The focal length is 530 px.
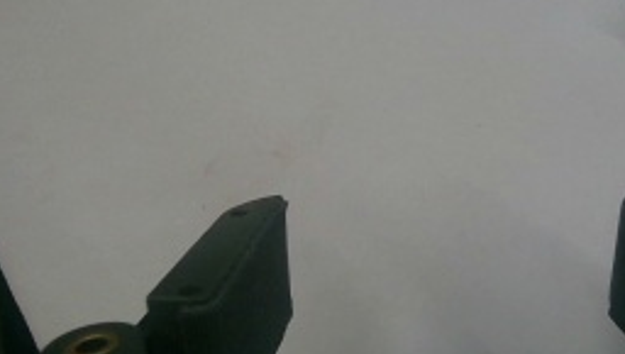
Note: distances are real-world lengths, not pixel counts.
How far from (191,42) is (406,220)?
13.7 centimetres

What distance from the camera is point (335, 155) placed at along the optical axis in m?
0.179

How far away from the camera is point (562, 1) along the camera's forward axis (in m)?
0.219

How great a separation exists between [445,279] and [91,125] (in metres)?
0.146

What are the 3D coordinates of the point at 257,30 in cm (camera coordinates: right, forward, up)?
(-2.3, 24.0, 6.4)

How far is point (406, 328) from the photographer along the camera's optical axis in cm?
13.2

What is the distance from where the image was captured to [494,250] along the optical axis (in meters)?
0.142

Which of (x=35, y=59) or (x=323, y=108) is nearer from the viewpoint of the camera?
(x=323, y=108)

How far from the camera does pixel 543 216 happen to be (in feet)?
0.480

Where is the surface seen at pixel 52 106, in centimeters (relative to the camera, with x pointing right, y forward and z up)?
(-10.0, 22.5, 2.7)

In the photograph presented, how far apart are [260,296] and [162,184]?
0.111 meters

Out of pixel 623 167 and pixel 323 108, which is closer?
pixel 623 167

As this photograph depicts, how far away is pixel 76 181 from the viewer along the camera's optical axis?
19.2 cm

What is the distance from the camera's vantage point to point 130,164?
193 millimetres

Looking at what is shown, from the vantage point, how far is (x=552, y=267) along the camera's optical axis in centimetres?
13.5

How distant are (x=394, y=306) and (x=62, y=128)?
0.483 ft

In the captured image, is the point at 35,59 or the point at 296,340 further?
the point at 35,59

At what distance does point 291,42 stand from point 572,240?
0.142 m

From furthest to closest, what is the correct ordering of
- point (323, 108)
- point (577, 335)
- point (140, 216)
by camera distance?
point (323, 108) > point (140, 216) > point (577, 335)

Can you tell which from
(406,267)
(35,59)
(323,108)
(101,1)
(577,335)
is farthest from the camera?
(101,1)

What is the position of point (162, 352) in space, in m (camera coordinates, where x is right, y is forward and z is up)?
(-0.018, 0.068, -0.022)

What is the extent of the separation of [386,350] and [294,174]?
6.9cm

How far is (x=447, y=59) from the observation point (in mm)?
205
